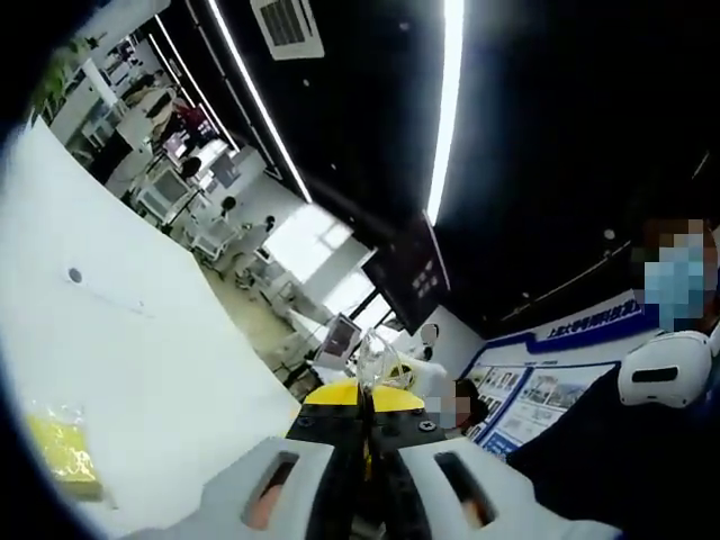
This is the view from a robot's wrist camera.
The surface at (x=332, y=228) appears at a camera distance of 18.5 feet.
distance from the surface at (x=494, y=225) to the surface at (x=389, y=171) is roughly 5.1 feet
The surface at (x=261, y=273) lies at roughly 14.9 feet from the camera.
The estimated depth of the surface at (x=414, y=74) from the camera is 5.2 feet.
